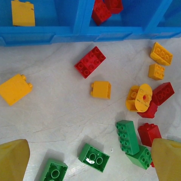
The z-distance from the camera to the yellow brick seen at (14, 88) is 8 inches.
